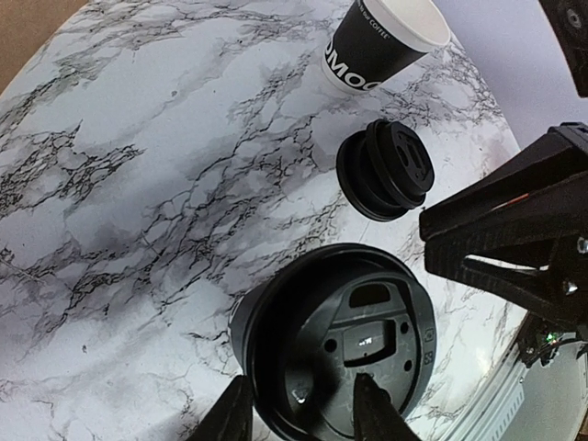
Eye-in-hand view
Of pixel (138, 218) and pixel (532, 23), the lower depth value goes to pixel (138, 218).
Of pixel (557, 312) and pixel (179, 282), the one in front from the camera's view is pixel (557, 312).
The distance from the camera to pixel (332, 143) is 27.2 centimetres.
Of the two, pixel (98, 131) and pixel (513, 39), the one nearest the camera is pixel (98, 131).
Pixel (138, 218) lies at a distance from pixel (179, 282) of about 5.3 centimetres.
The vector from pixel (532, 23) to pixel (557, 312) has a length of 57.5 centimetres.
